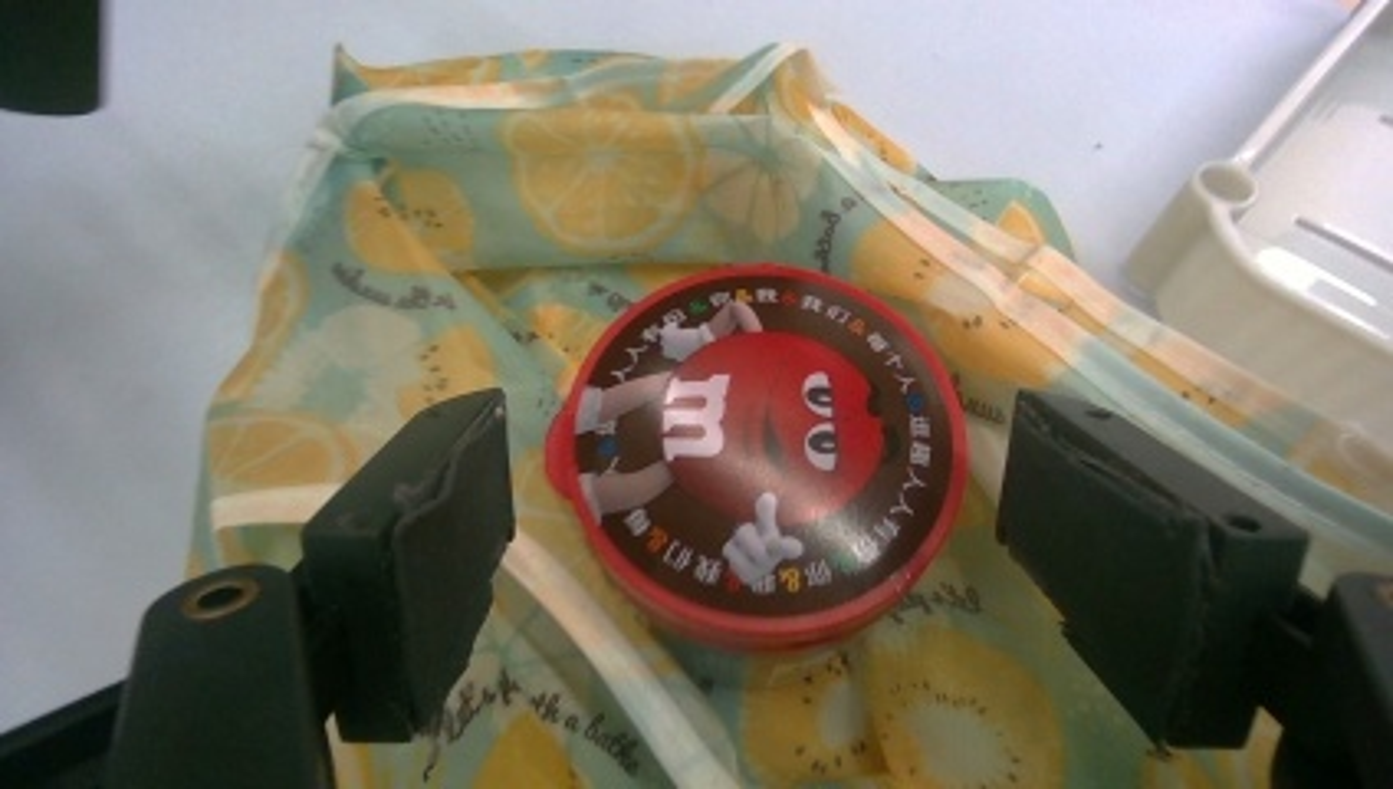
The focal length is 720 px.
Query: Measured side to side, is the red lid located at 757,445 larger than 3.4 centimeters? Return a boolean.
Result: true
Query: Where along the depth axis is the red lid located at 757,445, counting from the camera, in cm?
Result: 11.0 centimeters
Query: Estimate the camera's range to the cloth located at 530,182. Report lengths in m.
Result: 0.185 meters
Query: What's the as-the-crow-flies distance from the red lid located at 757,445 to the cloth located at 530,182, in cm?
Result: 11.1 centimeters
